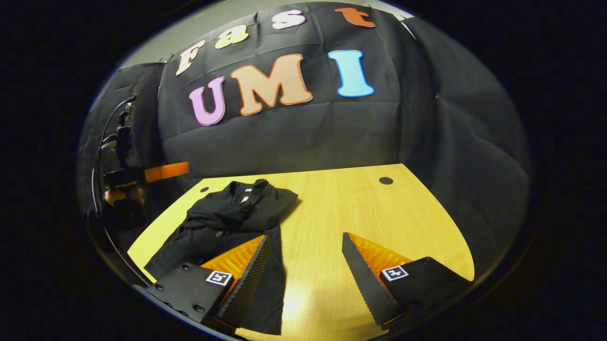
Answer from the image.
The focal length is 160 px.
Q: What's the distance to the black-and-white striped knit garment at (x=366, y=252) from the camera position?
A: This photo doesn't show any black-and-white striped knit garment.
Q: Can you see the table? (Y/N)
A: Y
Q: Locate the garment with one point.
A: (x=223, y=222)
